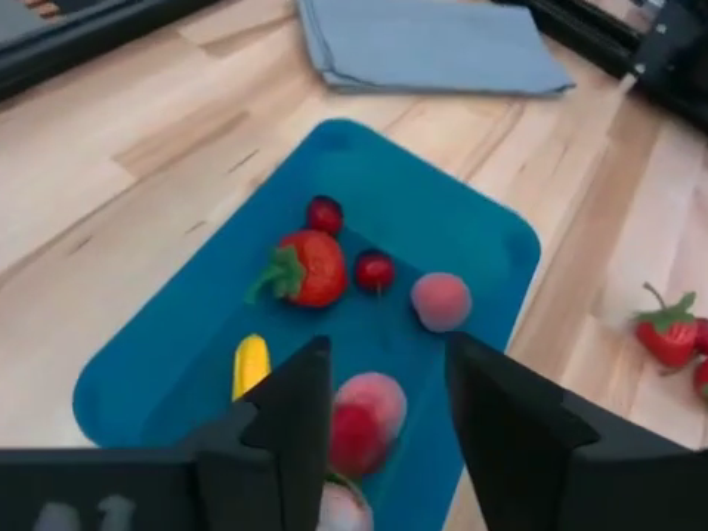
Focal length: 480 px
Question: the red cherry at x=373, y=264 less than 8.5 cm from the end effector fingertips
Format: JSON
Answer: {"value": false}

